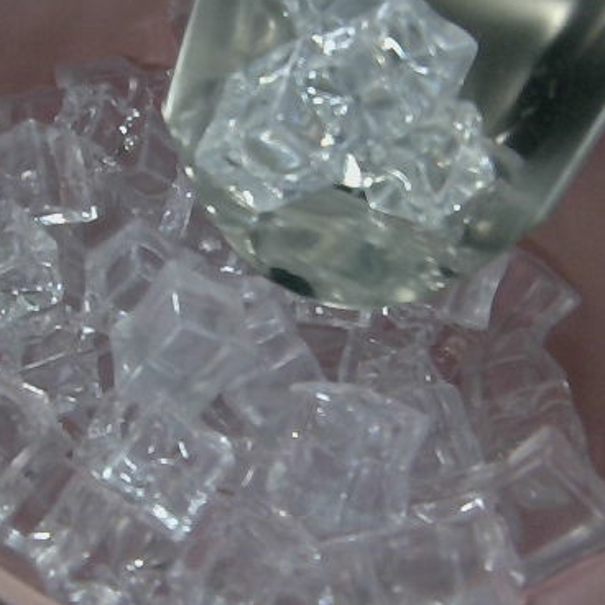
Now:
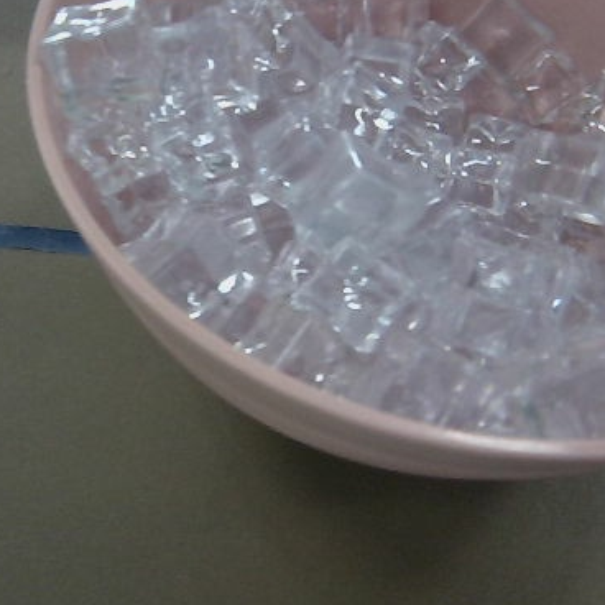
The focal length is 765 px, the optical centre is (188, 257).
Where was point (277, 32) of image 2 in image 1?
[125, 129]
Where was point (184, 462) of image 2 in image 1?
out of view
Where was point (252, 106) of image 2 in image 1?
[91, 216]
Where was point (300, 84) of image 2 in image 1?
[152, 184]
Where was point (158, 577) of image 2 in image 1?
out of view
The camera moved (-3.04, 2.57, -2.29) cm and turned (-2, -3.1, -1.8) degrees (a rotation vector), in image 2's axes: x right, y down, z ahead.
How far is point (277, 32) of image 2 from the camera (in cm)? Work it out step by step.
In image 1: (125, 129)
Lens distortion: small
Corrected for the turn = (125, 129) rotated by (2, 3.1, 1.8) degrees = (171, 101)
Shift in x = 171 − 277 = -106 px
Pixels from centre = 171 − 188 = -17 px
Depth = (focal length × move right − pixels from centre × move ahead) ÷ shift = (765 × (-3.04) − (-17) × (-2.29)) ÷ (-106) = (-2325.6 − 38.93) ÷ (-106) = -2364.53 ÷ (-106) = 22.3 cm
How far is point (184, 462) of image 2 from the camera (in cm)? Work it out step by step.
In image 1: out of view, so can't triangulate
Depth by eye ≈ 22.6 cm
